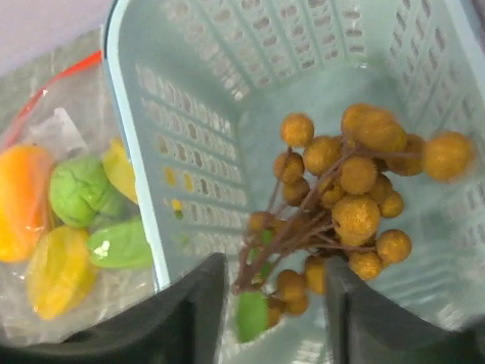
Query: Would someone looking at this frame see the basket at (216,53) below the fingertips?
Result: No.
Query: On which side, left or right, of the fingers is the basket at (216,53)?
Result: Left.
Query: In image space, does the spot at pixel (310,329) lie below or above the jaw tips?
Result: Below.
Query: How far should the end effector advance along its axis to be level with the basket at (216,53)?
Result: About 0.208 m.
